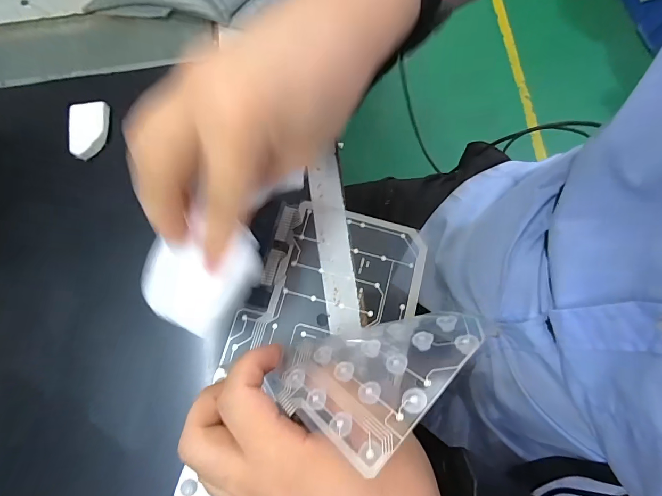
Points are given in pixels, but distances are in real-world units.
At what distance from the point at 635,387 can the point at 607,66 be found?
1527 millimetres

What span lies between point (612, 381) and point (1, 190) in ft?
1.38

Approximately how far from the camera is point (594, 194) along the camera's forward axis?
221 mm

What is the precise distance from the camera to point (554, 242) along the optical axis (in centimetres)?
24.6

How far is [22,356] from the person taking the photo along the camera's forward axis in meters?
0.23

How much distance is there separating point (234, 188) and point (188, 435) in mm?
124

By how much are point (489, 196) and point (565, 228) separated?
20.3 cm

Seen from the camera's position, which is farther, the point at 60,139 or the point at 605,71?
the point at 605,71

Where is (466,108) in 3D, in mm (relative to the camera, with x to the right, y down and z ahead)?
(528, -545, 1400)

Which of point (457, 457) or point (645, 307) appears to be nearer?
point (645, 307)

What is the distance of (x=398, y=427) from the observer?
14.9 cm

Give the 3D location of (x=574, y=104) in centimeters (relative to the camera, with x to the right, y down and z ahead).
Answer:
(94.8, -55.8, 139.6)

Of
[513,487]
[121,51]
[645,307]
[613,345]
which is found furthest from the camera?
[513,487]

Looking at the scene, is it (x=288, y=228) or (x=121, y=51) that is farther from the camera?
(x=121, y=51)

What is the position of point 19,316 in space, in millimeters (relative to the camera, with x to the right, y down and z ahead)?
(-207, 46, 238)

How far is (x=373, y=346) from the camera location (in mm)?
186

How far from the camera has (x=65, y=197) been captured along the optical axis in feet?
0.83

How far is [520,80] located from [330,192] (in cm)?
137.5

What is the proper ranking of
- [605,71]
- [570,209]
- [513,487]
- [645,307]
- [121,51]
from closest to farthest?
[645,307]
[570,209]
[121,51]
[513,487]
[605,71]

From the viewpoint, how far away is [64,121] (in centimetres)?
26.0

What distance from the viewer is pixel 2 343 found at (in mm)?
233

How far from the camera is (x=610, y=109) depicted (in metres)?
1.36

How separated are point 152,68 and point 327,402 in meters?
0.28
